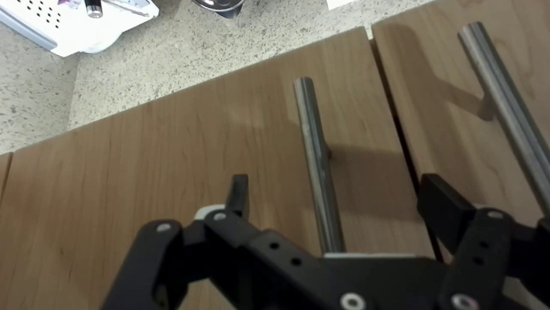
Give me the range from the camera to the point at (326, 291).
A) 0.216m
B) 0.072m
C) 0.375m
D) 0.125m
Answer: B
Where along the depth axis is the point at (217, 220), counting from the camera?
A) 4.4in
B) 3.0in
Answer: A
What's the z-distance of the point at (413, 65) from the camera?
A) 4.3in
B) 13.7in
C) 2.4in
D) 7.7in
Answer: D
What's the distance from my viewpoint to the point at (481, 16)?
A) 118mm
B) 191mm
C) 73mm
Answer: B
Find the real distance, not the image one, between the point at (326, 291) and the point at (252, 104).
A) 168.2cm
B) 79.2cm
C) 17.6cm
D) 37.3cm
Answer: C
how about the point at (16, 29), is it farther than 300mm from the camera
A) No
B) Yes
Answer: B
